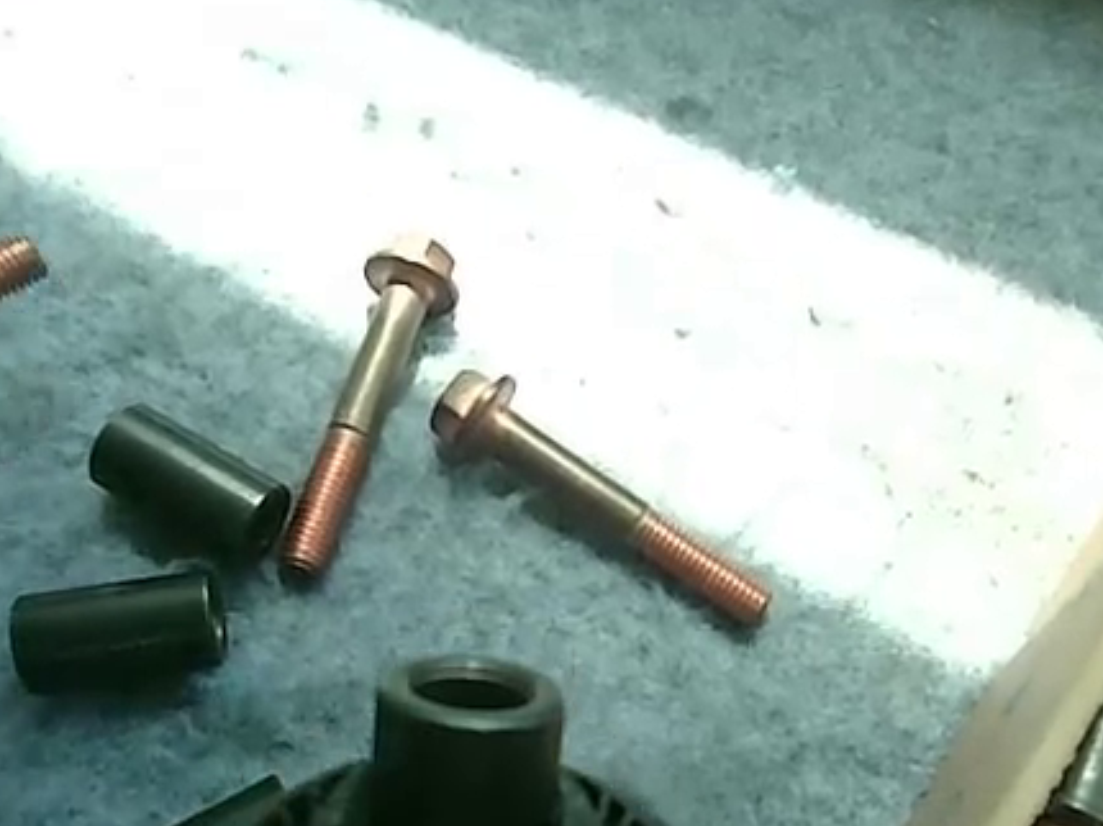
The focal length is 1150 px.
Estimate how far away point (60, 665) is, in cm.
20.1
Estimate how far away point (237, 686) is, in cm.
21.3
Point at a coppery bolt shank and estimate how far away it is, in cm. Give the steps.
Location: (475, 424)
Opposite edges: (443, 396), (738, 567)
Apparent size = sqrt((738 - 443)^2 + (567 - 396)^2) = 341 px
True size ≈ 6.7 cm
Distance = focal length * true size / apparent size = 1150 * 6.7 / 341 = 22.6 cm
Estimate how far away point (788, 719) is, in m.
0.22
